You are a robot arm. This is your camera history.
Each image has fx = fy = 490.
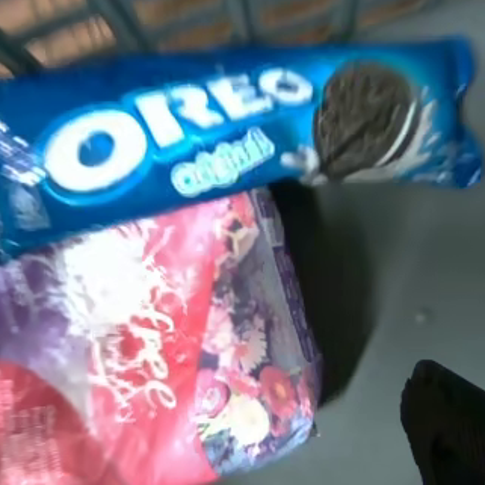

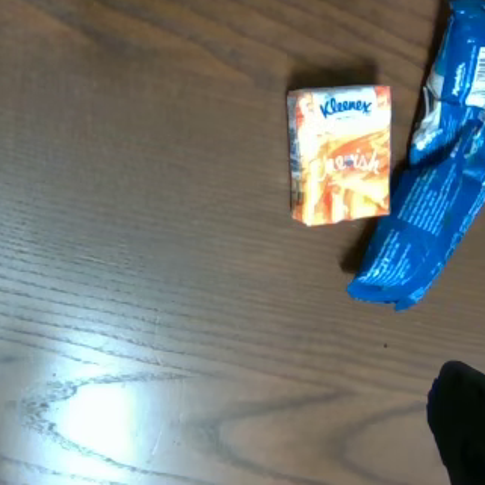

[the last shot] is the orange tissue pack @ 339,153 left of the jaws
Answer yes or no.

no

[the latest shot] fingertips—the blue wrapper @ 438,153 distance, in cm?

roughly 25.0 centimeters

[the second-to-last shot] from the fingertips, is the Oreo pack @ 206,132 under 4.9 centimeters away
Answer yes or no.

no

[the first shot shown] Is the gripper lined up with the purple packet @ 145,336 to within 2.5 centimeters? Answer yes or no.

no

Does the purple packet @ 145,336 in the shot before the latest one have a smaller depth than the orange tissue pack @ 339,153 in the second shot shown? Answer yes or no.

yes

